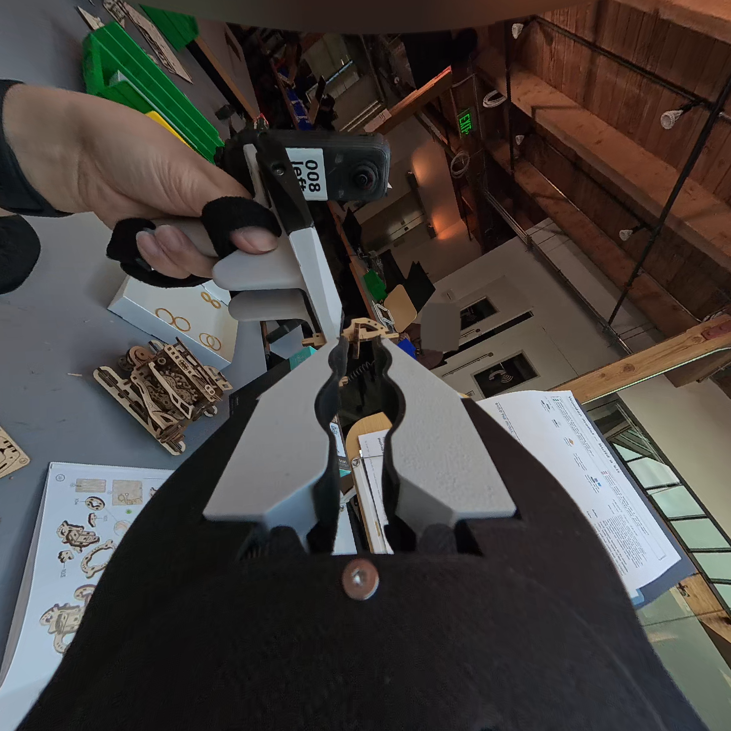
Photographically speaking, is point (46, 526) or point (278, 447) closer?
point (278, 447)

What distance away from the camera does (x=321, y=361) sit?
0.373ft

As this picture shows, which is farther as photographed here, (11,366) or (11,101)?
(11,366)

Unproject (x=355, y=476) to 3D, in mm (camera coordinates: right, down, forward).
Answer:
(-15, 170, 468)

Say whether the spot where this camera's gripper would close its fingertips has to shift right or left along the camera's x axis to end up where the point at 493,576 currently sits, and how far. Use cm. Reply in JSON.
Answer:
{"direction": "right", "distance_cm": 2.3}

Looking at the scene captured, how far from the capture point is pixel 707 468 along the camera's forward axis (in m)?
2.89

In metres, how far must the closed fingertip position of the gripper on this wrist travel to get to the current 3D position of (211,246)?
0.11

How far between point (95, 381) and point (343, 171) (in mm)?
343

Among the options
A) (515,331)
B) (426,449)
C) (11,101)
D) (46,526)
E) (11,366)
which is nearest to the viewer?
(426,449)

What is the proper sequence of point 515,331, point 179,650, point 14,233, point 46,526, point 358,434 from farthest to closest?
point 515,331 → point 358,434 → point 14,233 → point 46,526 → point 179,650

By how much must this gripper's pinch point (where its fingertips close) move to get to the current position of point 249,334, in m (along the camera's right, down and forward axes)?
(-0.243, -0.052, 0.494)

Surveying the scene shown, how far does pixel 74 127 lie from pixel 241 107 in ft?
6.05

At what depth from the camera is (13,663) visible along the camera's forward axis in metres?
0.20

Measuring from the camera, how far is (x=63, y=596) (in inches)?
9.08

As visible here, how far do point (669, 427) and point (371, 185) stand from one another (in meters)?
4.27

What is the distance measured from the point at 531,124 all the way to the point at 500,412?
539.0 centimetres

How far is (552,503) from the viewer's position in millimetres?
66

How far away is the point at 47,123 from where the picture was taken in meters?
0.15

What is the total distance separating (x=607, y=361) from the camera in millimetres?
4033

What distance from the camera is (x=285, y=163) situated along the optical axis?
6.51 inches

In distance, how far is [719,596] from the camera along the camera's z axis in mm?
3224

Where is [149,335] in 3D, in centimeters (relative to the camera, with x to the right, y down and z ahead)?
(-30.2, -4.2, 42.9)

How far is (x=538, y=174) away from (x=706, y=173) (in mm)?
2586

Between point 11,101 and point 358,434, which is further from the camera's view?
point 358,434

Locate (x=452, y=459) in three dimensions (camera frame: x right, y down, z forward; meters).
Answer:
(0.021, 0.023, 0.075)

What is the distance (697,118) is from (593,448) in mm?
3434

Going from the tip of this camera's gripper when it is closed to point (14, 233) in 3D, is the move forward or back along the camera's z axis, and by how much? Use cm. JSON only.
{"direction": "forward", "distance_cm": 16.7}
